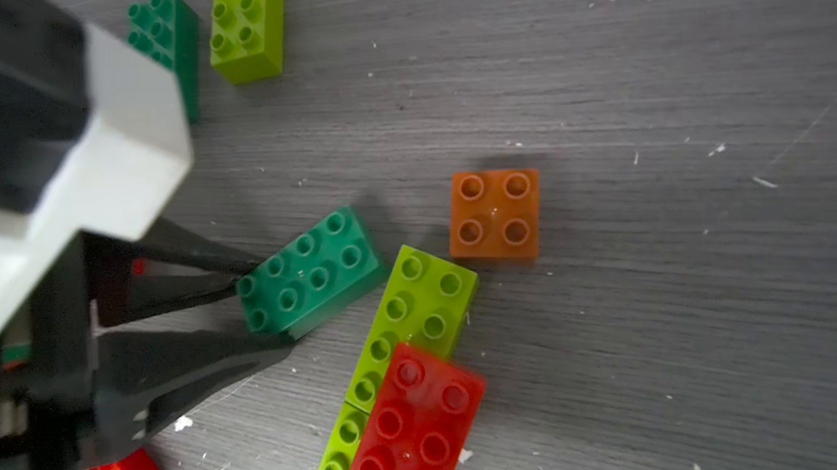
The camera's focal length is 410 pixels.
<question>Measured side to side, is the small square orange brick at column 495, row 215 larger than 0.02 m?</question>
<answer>Yep.</answer>
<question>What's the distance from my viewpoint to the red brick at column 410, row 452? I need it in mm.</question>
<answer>133 mm.</answer>
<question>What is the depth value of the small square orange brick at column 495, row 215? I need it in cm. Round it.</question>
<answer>16 cm.</answer>
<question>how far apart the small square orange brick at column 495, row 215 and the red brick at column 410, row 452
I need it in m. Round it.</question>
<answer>0.09 m.</answer>
